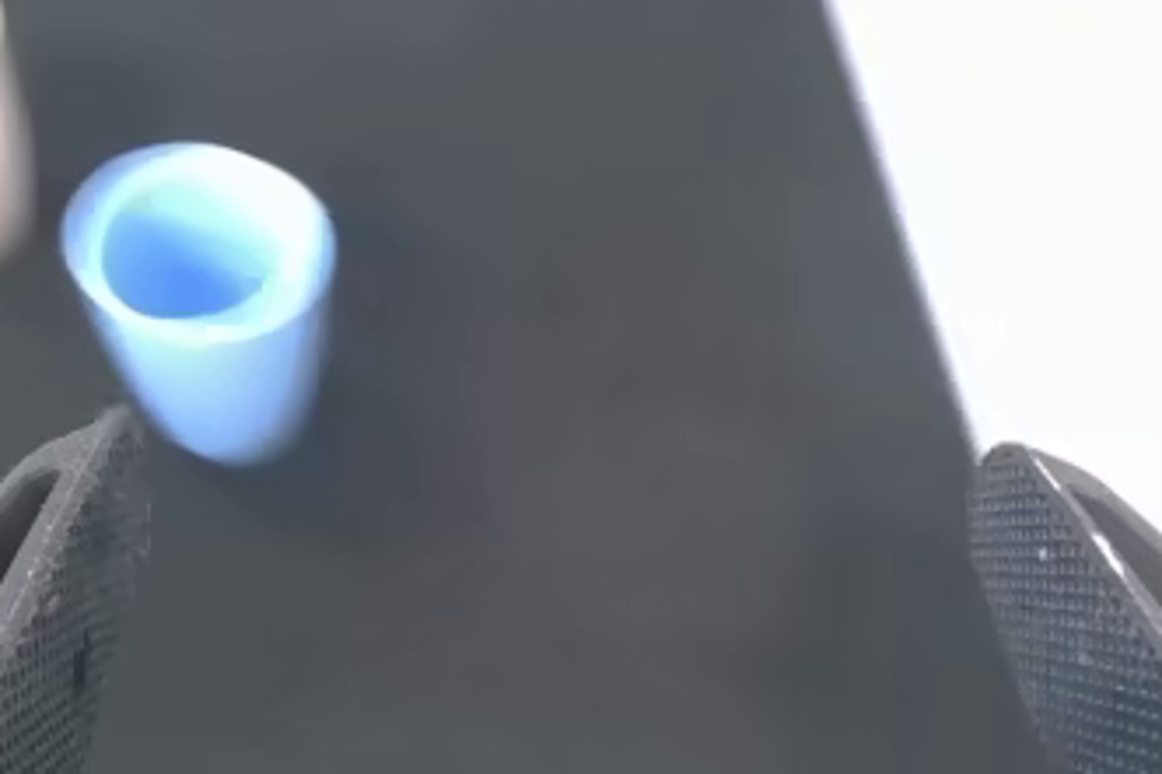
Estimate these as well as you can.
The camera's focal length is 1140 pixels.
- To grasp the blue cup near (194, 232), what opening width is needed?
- The blue cup near (194, 232) measures 8.3 cm across.
